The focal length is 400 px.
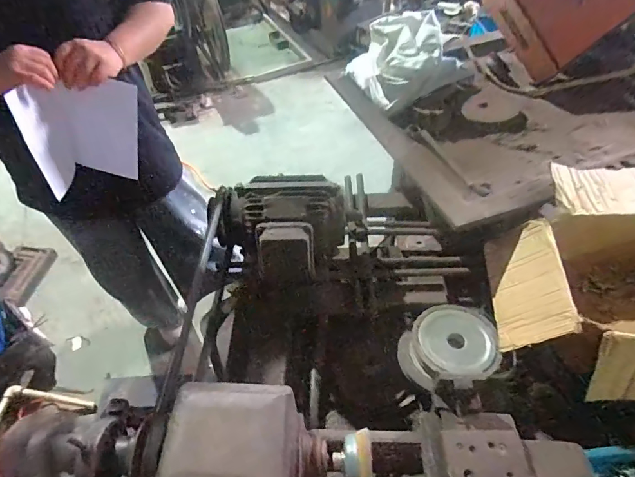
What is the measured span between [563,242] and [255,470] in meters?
0.776

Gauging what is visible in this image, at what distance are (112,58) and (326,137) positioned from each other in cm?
183.7

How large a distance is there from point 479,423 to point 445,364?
150 millimetres

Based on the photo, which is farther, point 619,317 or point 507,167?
point 507,167

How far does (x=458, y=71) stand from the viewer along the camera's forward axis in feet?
3.784

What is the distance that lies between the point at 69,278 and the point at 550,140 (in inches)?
82.15

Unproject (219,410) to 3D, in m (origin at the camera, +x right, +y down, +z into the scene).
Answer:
(-0.111, 0.195, 0.427)

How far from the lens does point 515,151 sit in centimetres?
104.0

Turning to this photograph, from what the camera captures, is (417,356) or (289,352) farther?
(289,352)

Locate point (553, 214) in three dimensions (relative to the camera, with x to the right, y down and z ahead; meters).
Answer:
(0.464, -0.042, 0.823)

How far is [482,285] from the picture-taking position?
0.896 m

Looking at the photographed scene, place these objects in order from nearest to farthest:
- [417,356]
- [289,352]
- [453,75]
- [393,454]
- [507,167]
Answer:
[393,454]
[417,356]
[289,352]
[507,167]
[453,75]

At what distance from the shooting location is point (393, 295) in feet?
2.842

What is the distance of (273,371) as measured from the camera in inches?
31.68

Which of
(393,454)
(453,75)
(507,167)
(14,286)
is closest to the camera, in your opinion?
(393,454)

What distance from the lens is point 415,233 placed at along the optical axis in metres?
1.030

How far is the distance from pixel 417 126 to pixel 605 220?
502 mm

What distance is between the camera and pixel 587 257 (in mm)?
851

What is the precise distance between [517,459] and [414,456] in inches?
5.20

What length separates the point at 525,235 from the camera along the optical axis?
2.712 feet

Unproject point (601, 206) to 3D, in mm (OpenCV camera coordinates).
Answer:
(564, -58, 836)

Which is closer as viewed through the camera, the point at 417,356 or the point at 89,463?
the point at 89,463

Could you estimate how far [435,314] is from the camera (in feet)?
2.635
